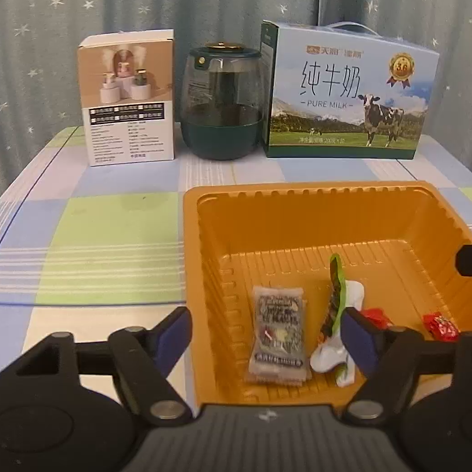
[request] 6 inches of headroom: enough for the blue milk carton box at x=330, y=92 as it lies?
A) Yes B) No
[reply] B
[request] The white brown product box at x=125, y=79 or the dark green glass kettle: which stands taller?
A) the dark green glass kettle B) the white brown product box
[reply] B
